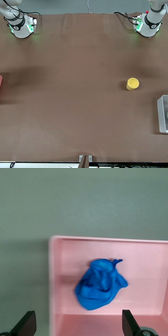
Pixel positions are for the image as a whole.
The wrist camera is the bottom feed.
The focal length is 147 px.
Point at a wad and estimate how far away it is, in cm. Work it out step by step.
Pixel: (100, 283)
Edge pixels: (75, 289), (123, 277)
Size in the image = √((123 - 75)² + (289 - 277)²) = 49 px
Actual size ≈ 13.4 cm
Distance from the camera = focal length · actual size / size in the image = 147 · 13.4 / 49 = 40.2 cm
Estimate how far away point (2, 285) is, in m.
0.395
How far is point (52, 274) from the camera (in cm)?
30.2
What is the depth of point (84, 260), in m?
0.390
